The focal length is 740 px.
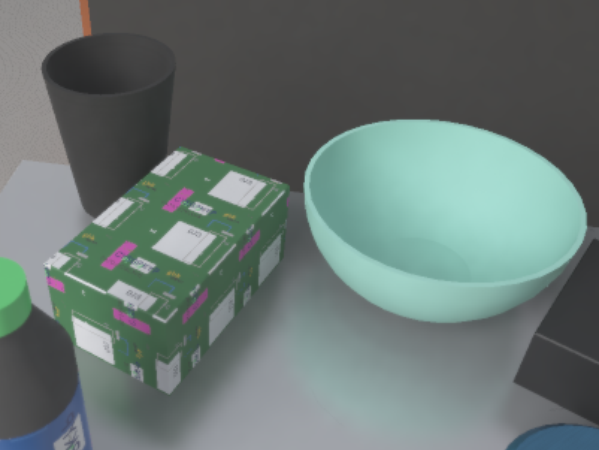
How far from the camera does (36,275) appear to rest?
450 mm

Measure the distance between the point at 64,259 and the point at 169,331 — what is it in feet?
0.23

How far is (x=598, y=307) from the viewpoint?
413mm

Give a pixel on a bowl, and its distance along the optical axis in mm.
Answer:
[441, 219], 509 mm

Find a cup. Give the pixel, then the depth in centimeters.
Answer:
[111,123], 43.4 centimeters

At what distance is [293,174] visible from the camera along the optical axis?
0.78 meters

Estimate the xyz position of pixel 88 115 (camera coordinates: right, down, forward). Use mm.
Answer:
(-125, -65, 429)

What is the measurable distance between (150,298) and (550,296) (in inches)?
9.93

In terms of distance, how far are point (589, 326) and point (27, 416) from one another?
0.28 meters

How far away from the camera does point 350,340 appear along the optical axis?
43.3 centimetres

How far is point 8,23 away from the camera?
2.42 meters

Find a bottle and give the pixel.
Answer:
(15, 402)

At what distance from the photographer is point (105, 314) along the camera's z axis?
37.4 cm

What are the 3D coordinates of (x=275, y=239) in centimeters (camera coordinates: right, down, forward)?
(-1.5, 0.9, 45.5)

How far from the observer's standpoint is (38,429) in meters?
0.27

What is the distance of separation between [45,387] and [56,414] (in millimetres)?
16

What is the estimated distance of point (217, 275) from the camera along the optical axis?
0.39m
